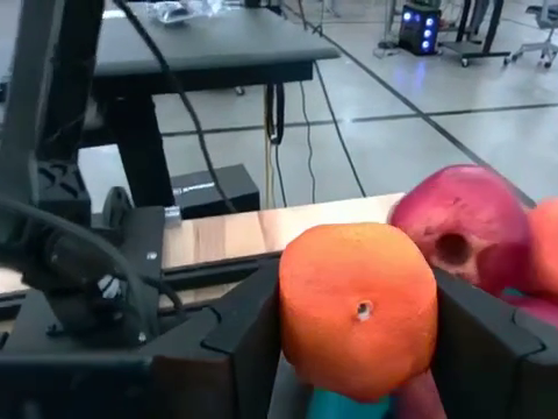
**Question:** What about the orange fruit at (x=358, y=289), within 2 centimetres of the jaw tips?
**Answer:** Nope

